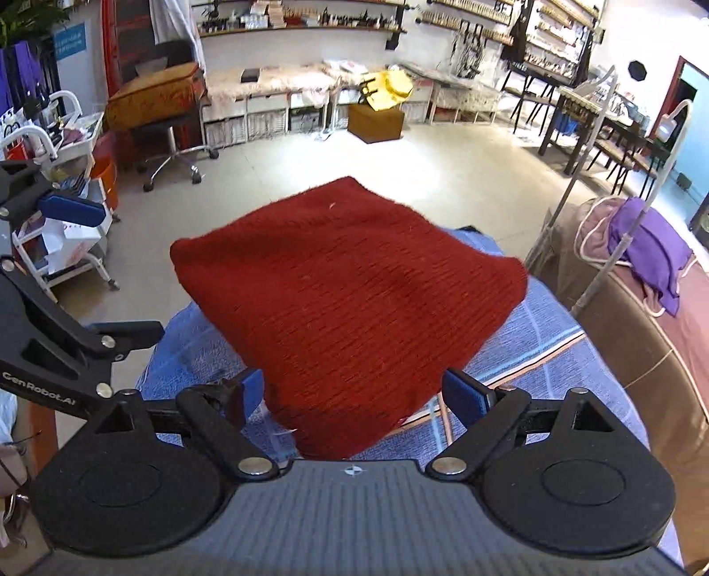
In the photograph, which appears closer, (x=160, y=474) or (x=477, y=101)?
(x=160, y=474)

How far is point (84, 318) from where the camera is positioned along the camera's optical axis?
1046 mm

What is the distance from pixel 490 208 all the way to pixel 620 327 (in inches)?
57.60

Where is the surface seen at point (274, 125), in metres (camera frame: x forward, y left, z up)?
(2.088, 0.590, 1.170)

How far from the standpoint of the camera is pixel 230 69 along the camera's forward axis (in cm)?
179.9

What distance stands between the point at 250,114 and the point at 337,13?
3.363ft

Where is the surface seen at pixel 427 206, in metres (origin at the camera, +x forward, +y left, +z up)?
(1.831, -0.394, 0.486)

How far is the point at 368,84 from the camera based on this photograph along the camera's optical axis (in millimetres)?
2050

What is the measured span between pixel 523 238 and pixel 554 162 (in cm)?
156.5

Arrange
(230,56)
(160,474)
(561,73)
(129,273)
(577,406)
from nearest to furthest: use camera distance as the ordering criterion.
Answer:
(160,474) → (577,406) → (129,273) → (230,56) → (561,73)

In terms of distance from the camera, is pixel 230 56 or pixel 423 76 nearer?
pixel 230 56

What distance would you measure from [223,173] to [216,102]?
471 mm

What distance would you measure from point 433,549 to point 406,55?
3.140 metres

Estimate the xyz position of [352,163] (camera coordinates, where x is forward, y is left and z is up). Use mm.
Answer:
(2012, 35, 813)

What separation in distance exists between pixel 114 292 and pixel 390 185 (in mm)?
1599

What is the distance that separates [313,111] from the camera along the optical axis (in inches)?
84.23

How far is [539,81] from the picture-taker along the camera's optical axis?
2.800 metres

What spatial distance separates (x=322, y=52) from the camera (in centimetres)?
202.3

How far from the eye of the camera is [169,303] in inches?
45.56

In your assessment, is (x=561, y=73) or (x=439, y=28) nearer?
(x=439, y=28)

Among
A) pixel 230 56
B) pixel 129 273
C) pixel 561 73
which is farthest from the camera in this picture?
pixel 561 73

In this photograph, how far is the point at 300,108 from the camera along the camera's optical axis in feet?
6.798

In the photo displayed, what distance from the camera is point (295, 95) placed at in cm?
191.9
